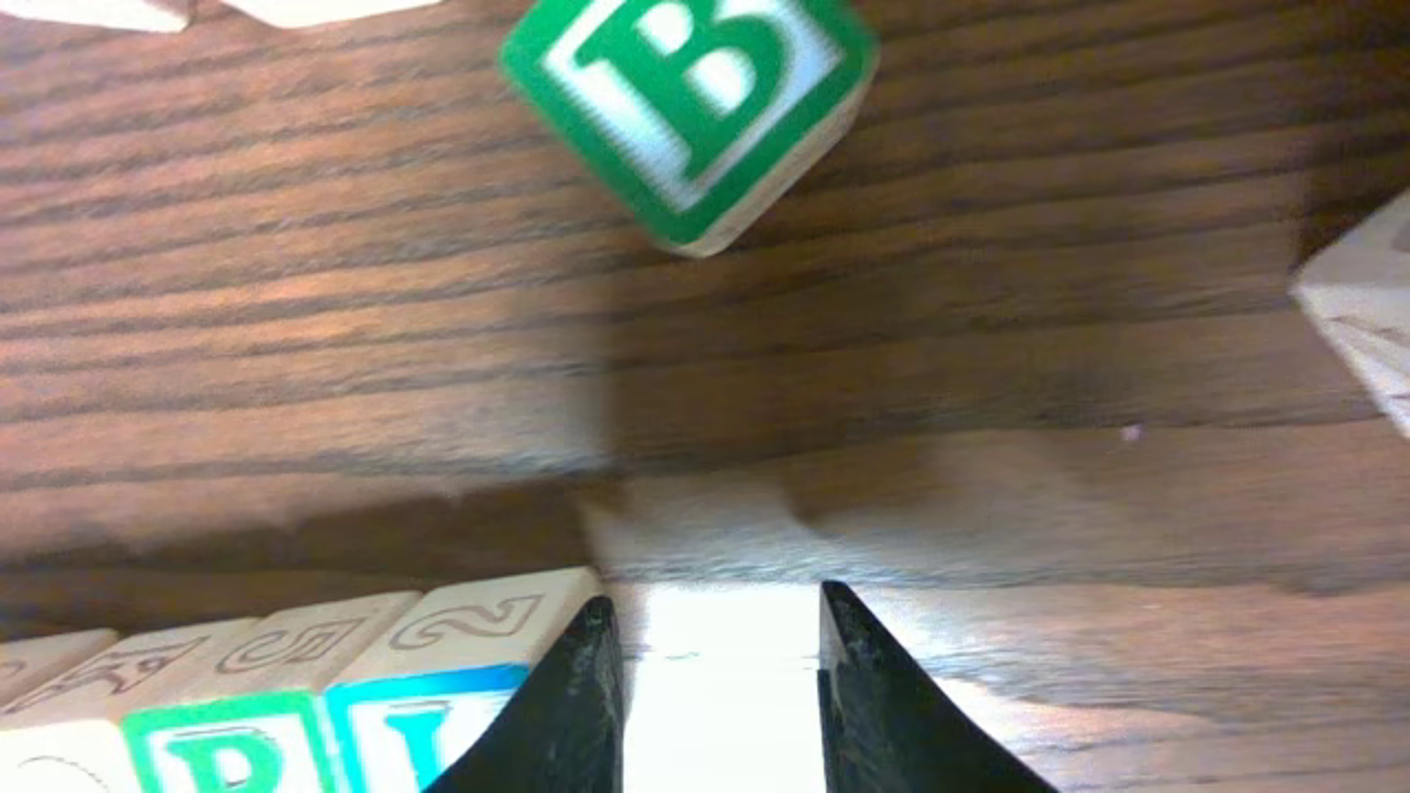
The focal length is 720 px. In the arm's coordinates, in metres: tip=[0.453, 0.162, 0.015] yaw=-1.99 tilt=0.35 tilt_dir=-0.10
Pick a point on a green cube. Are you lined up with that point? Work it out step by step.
Green cube: pixel (697, 91)
Spot straight below the gripper: (711, 596)
Error right in the image ≈ 0.001 m
Error up in the image ≈ 0.068 m
Image right, in the arm's axes = (cos(yaw), sin(yaw)) = (cos(-1.99), sin(-1.99)) = (-0.407, -0.913)
Image up, in the arm's axes = (-sin(yaw), cos(yaw)) = (0.913, -0.407)
Move = error right · image right + error up · image up = 0.001 · (-0.407, -0.913) + 0.068 · (0.913, -0.407) = (0.062, -0.029) m
Goal = tip + move = (0.453, 0.162) + (0.062, -0.029) = (0.515, 0.133) m
Length of the move = √(0.062² + (-0.029)²) = 0.068 m
Lined up (within 0.02 m)? 0.068 ≥ 0.02, so no
